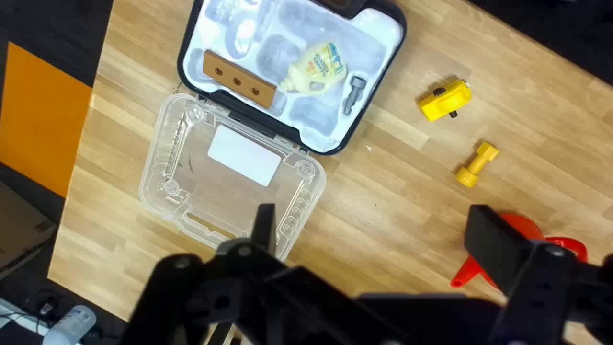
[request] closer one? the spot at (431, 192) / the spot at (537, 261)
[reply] the spot at (537, 261)
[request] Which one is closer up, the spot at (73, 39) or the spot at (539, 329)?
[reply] the spot at (539, 329)
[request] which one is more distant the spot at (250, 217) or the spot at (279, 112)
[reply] the spot at (250, 217)
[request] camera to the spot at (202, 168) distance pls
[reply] roughly 65.4 cm
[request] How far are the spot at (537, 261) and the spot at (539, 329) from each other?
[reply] roughly 4.0 cm
